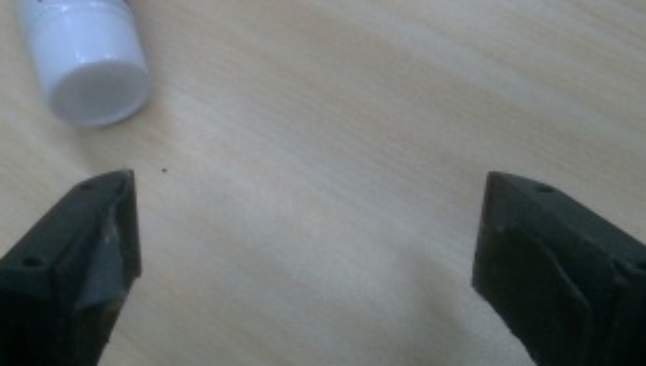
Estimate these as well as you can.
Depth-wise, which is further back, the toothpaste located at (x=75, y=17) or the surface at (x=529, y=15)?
The surface at (x=529, y=15), I'd say.
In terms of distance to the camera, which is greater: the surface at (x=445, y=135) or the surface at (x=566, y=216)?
My answer is the surface at (x=445, y=135).
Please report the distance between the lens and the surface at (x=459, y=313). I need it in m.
The surface at (x=459, y=313) sits about 0.125 metres away.
